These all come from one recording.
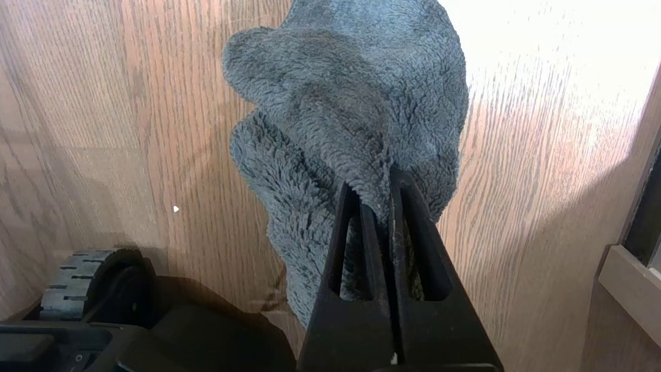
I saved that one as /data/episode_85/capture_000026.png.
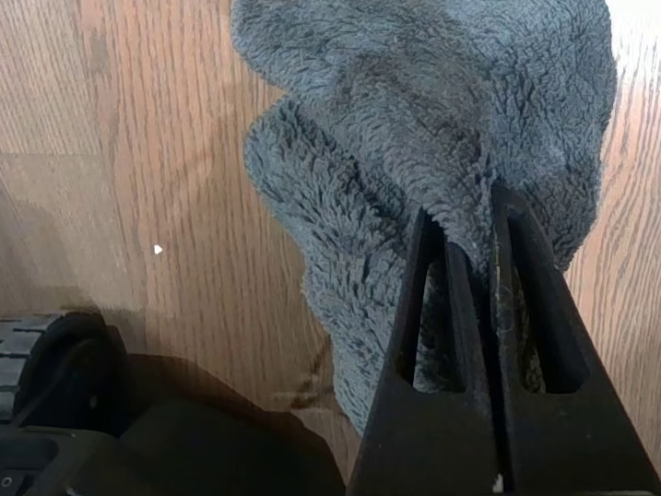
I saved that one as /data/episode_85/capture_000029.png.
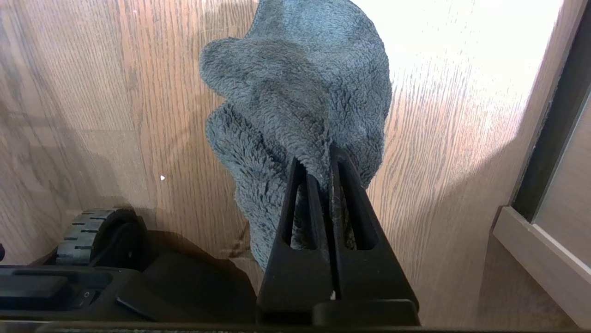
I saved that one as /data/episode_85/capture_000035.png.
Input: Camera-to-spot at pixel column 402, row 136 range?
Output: Approx. 46.7 centimeters.
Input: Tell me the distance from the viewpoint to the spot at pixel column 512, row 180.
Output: Approx. 49.4 centimeters.
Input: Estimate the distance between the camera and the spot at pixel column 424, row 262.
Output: Approx. 57.1 centimeters.
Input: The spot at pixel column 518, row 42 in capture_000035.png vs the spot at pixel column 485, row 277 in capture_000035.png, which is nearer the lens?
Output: The spot at pixel column 518, row 42 in capture_000035.png.
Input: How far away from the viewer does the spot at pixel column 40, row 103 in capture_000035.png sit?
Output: Approx. 45.7 centimeters.
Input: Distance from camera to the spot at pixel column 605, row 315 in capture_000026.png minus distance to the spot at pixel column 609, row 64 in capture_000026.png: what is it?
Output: Approx. 13.6 centimeters.
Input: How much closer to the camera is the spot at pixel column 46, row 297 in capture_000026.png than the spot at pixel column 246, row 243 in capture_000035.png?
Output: 12.3 centimeters.
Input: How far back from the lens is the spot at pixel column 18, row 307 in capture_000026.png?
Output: Approx. 59.4 centimeters.
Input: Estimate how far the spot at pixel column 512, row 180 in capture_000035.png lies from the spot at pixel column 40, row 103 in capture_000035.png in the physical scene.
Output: Approx. 77.4 centimeters.
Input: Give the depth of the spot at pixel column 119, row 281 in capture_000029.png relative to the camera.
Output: Approx. 55.1 centimeters.
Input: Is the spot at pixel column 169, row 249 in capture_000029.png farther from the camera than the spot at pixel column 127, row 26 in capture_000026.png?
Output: Yes.
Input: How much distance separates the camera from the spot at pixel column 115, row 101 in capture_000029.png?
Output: Approx. 47.7 centimeters.
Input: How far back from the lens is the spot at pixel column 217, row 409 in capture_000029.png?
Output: Approx. 59.7 centimeters.
